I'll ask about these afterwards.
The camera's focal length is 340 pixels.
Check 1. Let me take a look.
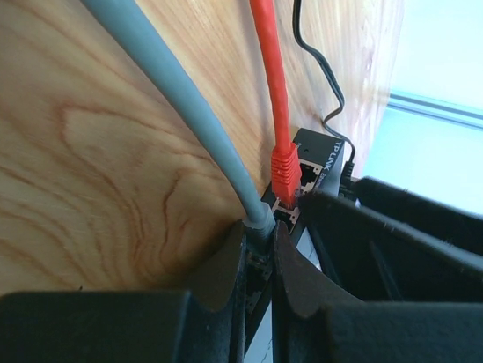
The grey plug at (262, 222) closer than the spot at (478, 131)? yes
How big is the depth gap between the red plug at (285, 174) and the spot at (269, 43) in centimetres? 4.4 cm
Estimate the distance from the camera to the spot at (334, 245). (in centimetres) 14.2 cm
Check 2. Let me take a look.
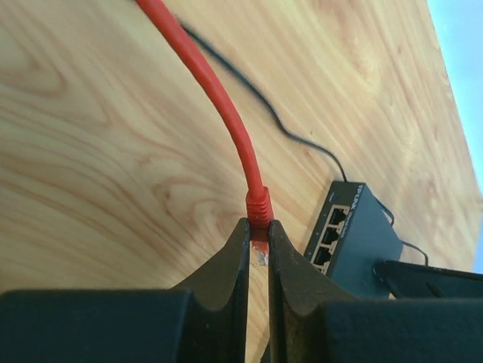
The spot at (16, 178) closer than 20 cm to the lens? yes
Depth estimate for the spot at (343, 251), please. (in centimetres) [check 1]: 14.0 cm
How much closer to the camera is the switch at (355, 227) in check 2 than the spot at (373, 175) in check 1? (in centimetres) 46.5 cm
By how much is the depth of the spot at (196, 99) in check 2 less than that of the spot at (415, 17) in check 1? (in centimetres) 30.4 cm
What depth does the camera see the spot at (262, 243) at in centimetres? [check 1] 13.6 cm
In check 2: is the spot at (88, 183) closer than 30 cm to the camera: yes
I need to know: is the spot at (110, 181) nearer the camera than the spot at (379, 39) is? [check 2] yes
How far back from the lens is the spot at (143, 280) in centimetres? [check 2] 14.3 cm
